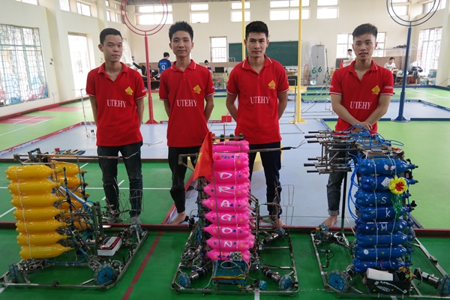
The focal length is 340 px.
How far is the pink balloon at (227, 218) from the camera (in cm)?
217.2
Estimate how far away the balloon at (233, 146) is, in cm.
204.1
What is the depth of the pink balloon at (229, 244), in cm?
222.4
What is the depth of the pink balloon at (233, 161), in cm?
206.7
